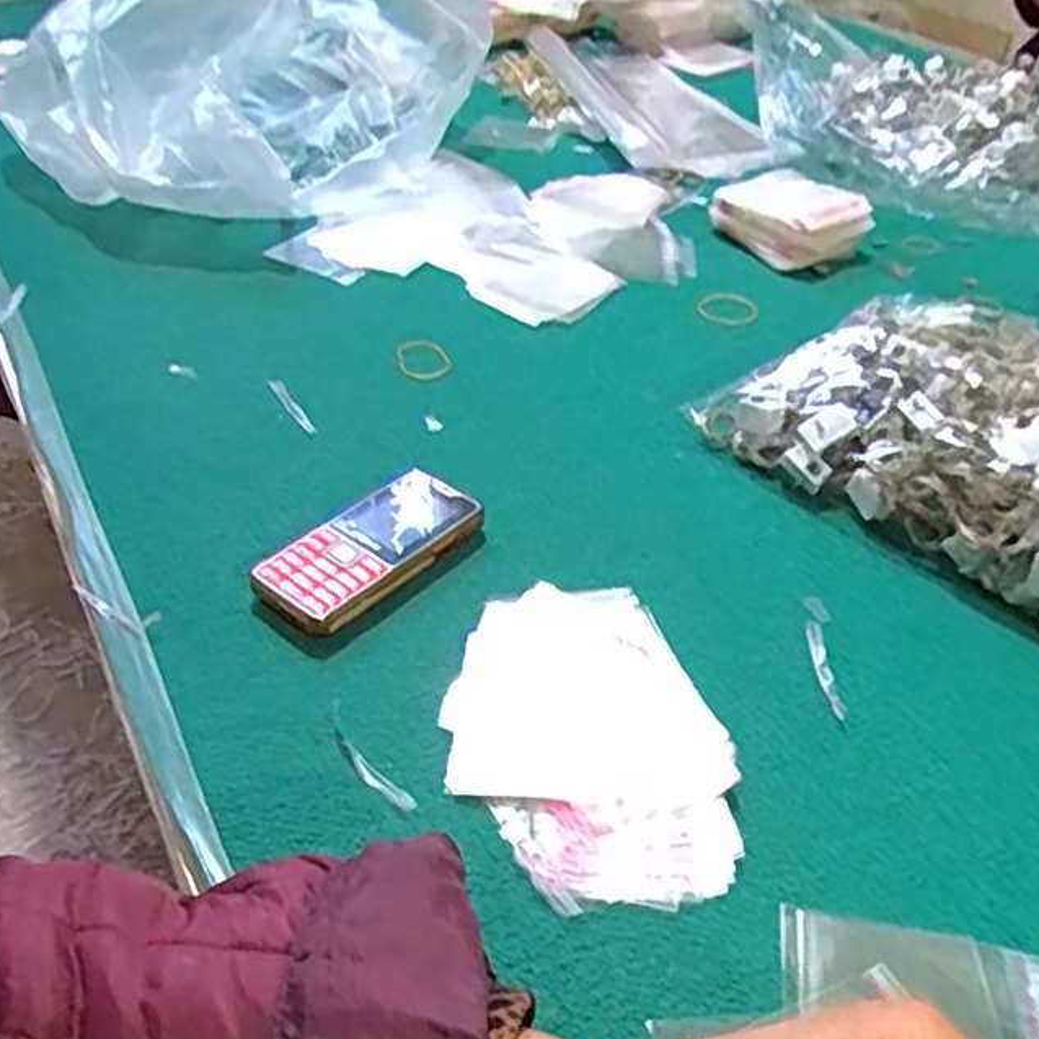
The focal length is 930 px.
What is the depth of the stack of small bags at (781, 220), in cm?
75.8
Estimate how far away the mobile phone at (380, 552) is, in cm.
49.5
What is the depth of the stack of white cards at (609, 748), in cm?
41.5
